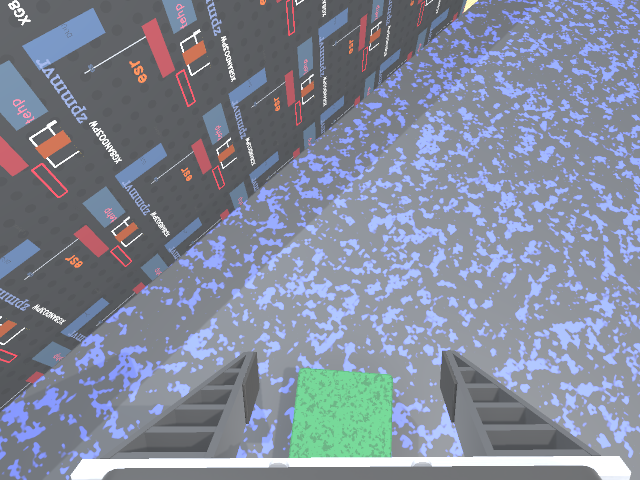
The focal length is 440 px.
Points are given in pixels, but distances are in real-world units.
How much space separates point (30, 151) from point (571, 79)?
0.66 m

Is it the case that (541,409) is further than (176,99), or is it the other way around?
(176,99)

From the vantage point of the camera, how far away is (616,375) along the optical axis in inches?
13.70

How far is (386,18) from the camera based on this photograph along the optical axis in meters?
1.02

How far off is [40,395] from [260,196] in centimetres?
23.8

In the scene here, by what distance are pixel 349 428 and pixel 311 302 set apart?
111mm

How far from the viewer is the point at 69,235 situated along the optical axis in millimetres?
701

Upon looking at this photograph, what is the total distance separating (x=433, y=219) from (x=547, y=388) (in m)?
0.17

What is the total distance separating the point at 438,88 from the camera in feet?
1.64

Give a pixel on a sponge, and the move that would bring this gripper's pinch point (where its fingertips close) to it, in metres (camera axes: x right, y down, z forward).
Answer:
[342, 414], offset (0.005, 0.076, 0.150)

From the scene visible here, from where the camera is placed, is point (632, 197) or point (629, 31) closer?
point (632, 197)

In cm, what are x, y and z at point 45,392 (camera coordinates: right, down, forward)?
(-20.9, 11.6, 35.3)

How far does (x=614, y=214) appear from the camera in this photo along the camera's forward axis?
0.42m

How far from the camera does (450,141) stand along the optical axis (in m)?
0.46

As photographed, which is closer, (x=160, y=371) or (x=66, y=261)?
(x=160, y=371)

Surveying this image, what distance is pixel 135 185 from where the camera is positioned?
74.1cm

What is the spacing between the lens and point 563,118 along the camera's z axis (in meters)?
0.48

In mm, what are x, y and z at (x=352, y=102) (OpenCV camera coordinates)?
(85, -356, 1144)
